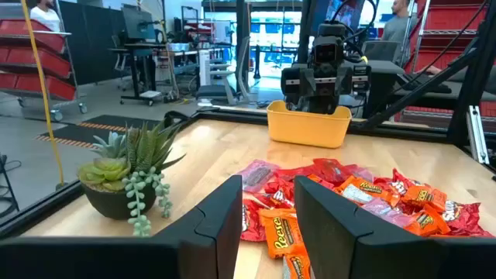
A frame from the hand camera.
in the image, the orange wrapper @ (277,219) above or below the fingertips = below
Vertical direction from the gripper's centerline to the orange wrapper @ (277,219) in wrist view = down
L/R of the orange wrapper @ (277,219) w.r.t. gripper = right
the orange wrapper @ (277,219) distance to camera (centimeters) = 31
